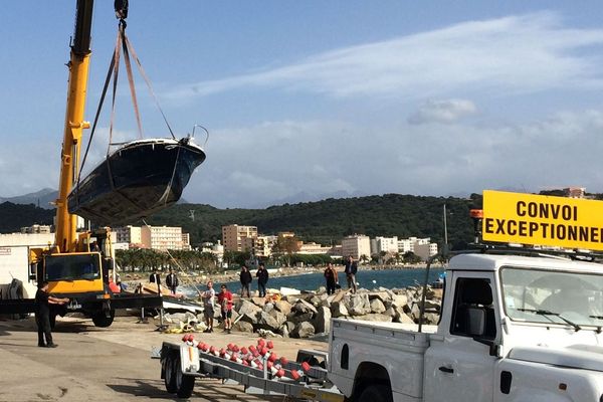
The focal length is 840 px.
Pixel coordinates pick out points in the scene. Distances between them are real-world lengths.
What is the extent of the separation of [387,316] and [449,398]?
67.3ft

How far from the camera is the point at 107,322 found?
2556 centimetres

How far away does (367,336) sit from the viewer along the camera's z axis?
26.8ft

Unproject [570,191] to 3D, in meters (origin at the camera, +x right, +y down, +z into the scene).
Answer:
(2.74, -0.10, 8.54)

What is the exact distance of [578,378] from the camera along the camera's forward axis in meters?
5.64

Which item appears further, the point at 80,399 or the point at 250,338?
the point at 250,338

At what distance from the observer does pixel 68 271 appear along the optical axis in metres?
24.2

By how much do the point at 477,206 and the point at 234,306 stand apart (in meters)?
22.6

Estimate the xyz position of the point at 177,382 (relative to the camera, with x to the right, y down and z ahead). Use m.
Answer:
(-1.85, 2.71, 12.48)

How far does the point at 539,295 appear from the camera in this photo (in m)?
6.85

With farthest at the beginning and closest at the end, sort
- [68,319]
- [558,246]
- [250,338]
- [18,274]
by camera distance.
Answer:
1. [18,274]
2. [68,319]
3. [250,338]
4. [558,246]

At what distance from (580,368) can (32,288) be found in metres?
28.3

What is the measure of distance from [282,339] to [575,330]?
1787cm

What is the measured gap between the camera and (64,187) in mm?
26031

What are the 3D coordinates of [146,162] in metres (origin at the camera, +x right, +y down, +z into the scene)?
(-4.32, -1.08, 23.27)

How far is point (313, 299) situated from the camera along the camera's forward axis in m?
30.3

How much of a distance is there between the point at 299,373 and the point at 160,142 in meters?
14.0

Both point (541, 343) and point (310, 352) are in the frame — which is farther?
point (310, 352)

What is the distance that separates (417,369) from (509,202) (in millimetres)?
1705

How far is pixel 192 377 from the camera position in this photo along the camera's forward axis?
1223cm

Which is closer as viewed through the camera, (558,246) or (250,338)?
(558,246)

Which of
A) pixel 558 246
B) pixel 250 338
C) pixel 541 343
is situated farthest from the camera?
pixel 250 338

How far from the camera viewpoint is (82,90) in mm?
25031
